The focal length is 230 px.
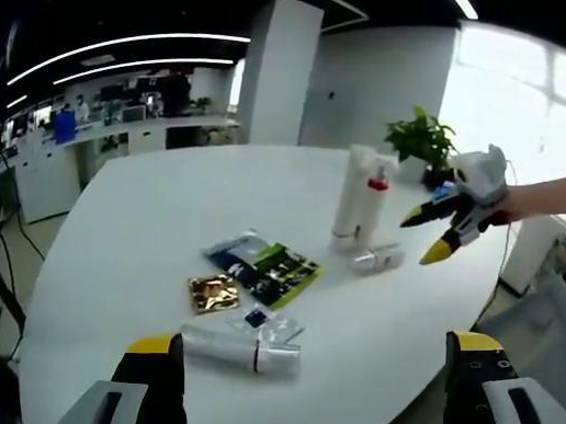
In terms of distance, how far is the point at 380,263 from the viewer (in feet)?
1.14

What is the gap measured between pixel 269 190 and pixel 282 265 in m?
0.31

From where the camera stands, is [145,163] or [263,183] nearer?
[263,183]

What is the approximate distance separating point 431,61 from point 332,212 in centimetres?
259.0

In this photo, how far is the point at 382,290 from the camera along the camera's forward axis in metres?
0.31

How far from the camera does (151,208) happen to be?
460 mm

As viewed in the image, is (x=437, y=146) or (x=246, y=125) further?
(x=246, y=125)

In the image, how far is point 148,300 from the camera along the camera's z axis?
246mm

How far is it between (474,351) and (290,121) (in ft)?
10.29

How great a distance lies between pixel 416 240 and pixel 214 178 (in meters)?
0.57

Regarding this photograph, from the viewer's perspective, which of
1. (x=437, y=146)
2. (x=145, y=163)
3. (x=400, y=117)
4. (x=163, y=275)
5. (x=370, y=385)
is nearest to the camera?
(x=370, y=385)

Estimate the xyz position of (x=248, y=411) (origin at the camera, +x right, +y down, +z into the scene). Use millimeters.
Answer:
(-37, 173, 147)

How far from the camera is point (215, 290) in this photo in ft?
0.92

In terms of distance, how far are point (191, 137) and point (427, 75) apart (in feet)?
10.13

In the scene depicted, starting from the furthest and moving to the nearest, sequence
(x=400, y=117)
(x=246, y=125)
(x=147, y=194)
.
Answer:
(x=246, y=125)
(x=400, y=117)
(x=147, y=194)

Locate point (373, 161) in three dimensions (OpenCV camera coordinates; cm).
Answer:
(14.3, -8.4, 34.6)

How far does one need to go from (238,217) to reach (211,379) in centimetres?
32.8

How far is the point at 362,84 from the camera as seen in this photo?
8.598 ft

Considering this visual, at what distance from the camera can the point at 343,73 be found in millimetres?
2820

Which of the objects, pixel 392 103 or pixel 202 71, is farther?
pixel 202 71

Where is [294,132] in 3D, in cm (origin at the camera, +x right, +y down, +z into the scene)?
(14.0, -110.4, 306.5)

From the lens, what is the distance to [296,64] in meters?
2.48

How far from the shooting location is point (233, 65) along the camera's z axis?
194.28 inches
